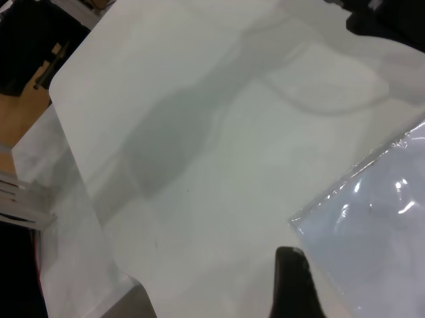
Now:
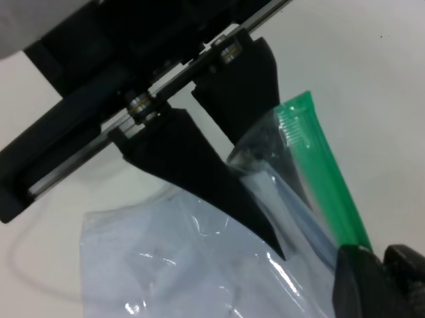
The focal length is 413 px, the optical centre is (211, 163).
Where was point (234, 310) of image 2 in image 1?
out of view
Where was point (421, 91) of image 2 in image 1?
out of view
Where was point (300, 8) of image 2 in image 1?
out of view
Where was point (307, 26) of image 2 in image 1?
out of view
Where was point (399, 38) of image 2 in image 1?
out of view
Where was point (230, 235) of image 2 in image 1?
out of view
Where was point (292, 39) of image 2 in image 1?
out of view
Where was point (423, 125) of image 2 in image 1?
out of view
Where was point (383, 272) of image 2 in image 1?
on the gripper
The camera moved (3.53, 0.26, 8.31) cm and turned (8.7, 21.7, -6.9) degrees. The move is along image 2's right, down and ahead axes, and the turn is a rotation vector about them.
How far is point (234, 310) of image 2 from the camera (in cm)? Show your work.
Match in image 1: out of view, so can't triangulate
Depth ≈ 25.3 cm
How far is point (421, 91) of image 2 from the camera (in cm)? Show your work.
Match in image 1: out of view, so can't triangulate
Depth ≈ 29.1 cm
